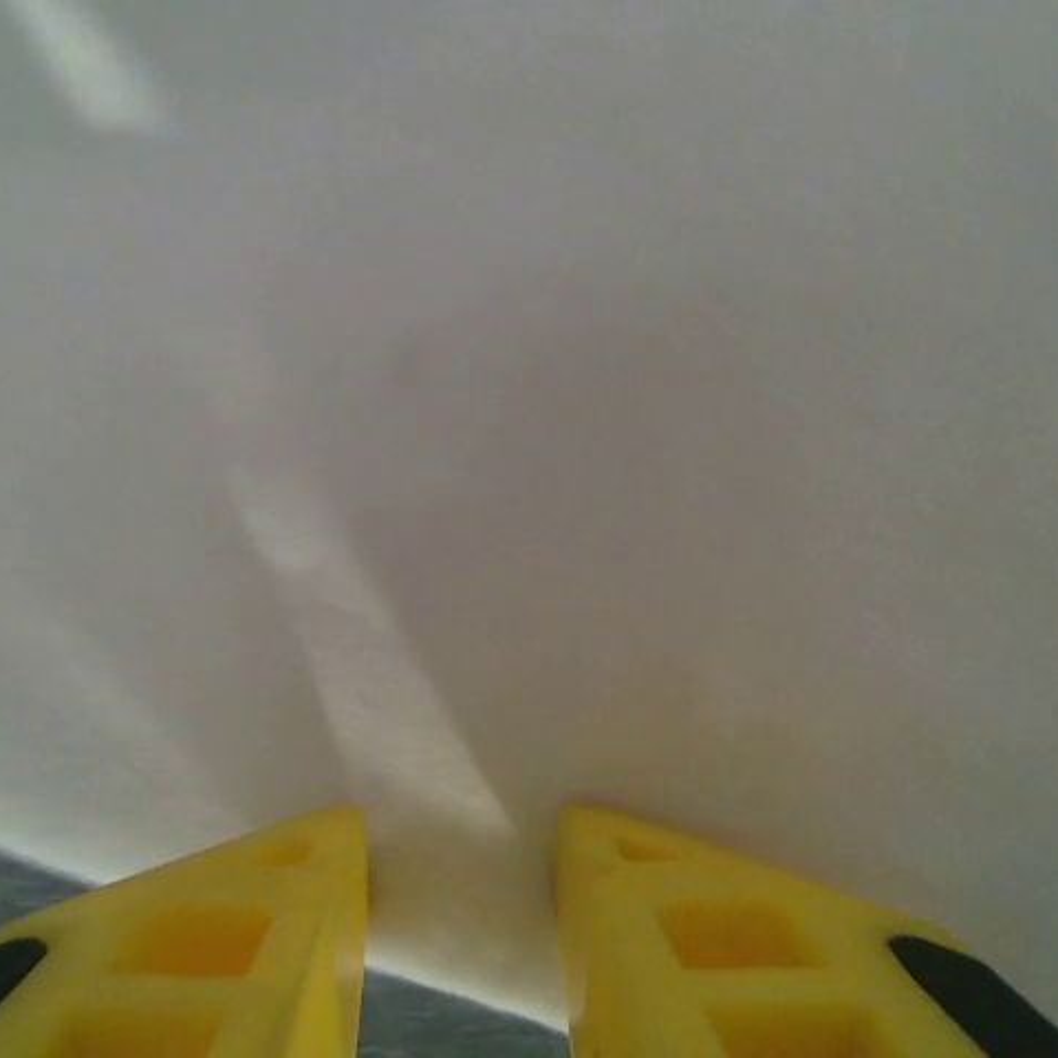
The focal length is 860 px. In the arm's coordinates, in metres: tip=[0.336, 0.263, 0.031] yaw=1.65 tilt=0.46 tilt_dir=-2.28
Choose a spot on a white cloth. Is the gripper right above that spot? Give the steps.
White cloth: pixel (479, 413)
Where the gripper would land: (491, 807)
Gap right in the picture: about -0.001 m
Gap up in the picture: about 0.047 m
Picture right, in the arm's axes = (cos(yaw), sin(yaw)) = (cos(1.65), sin(1.65)) = (-0.079, 0.997)
Picture up, in the arm's axes = (-sin(yaw), cos(yaw)) = (-0.997, -0.079)
Move = gap right * picture right + gap up * picture up = -0.001 * (-0.079, 0.997) + 0.047 * (-0.997, -0.079) = (-0.047, -0.005) m
Target = tip + move = (0.336, 0.263) + (-0.047, -0.005) = (0.289, 0.258) m
Distance to move = sqrt((-0.047)^2 + (-0.005)^2) = 0.047 m
Lined up (within 0.02 m)? 0.047 >= 0.02, so no
